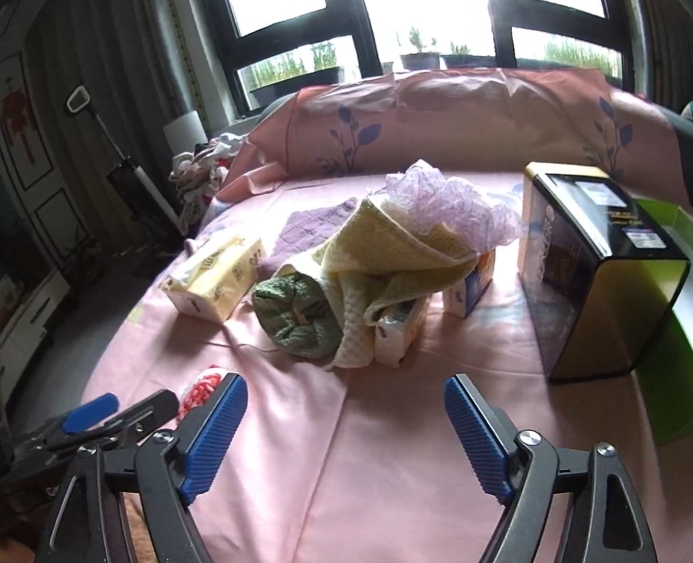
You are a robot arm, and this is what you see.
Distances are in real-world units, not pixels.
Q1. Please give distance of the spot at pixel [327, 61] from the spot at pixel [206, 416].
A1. approx 146.5 centimeters

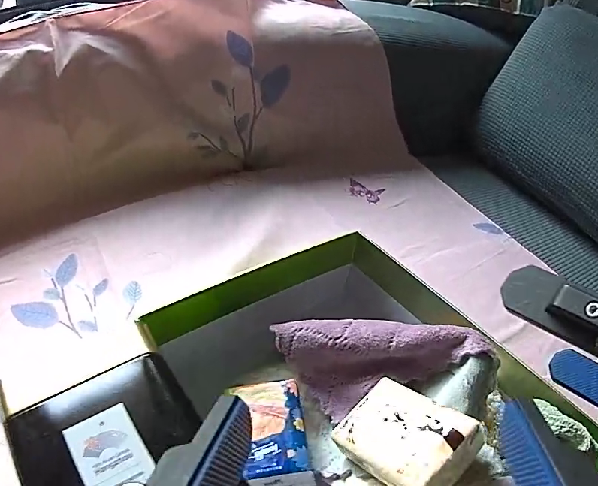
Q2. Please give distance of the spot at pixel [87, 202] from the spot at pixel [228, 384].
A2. approx 30.8 centimeters

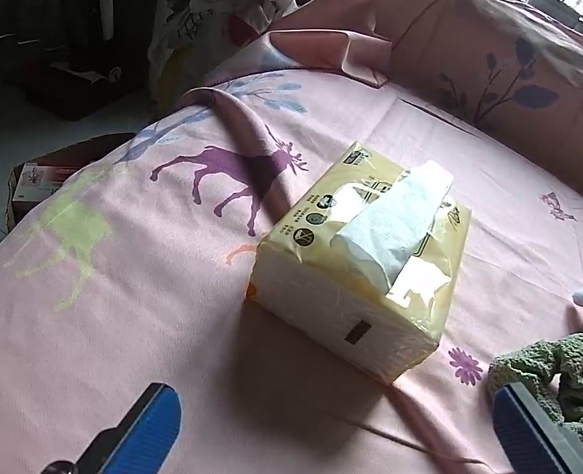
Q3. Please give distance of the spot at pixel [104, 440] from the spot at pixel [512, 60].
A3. approx 60.4 centimeters

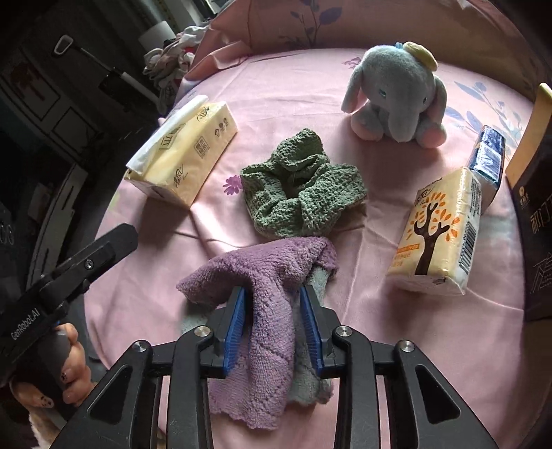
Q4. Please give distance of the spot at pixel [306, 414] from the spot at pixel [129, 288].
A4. approx 21.5 centimeters

